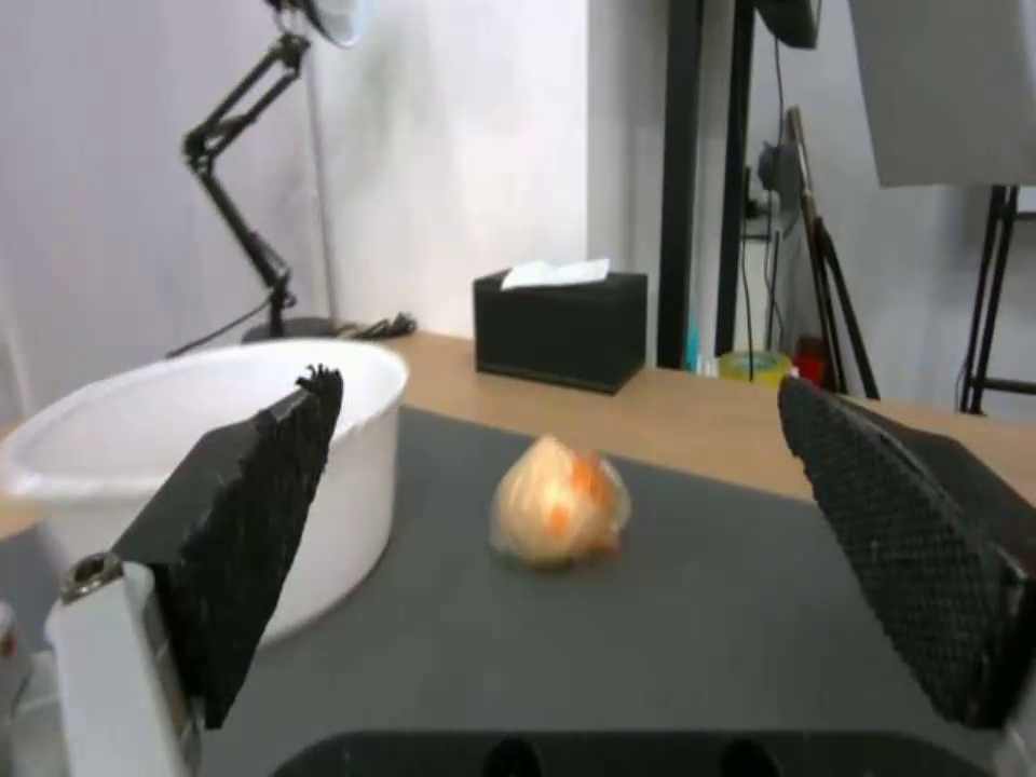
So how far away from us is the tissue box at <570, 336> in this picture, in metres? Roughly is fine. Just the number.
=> 0.64
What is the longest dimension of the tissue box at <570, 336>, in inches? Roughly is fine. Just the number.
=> 9
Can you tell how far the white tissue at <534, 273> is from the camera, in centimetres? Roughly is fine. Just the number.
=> 67
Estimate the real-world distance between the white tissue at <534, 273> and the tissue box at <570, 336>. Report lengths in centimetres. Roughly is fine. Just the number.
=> 8
